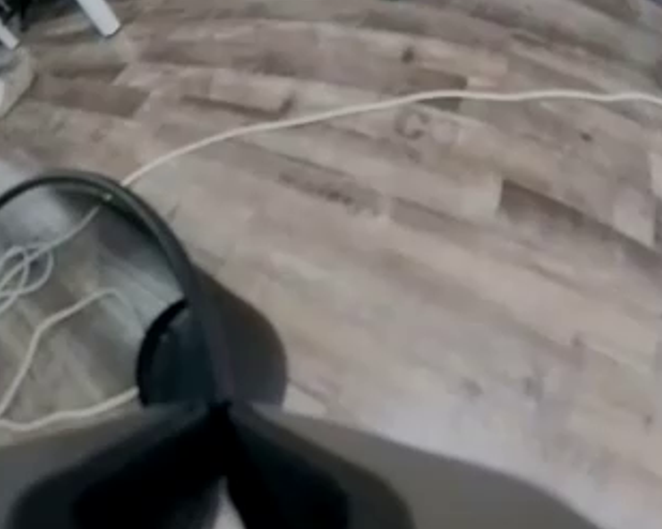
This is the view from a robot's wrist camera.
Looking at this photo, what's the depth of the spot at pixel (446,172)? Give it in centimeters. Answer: 49.8
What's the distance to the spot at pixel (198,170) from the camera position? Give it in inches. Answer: 20.9
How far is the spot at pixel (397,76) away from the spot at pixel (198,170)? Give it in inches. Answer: 16.3
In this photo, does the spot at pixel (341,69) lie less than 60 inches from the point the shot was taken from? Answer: yes
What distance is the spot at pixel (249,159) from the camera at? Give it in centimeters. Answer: 52.9
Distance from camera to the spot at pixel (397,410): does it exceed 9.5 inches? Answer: yes
